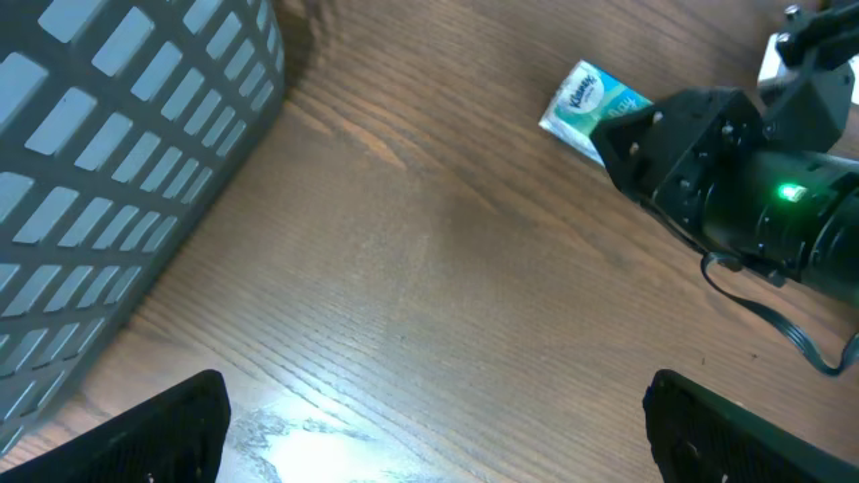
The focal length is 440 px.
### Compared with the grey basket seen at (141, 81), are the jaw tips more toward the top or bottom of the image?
bottom

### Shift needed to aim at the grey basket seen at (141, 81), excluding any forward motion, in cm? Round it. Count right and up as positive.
(-12, 5)

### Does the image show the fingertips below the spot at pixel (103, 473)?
no

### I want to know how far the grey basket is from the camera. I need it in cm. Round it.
18

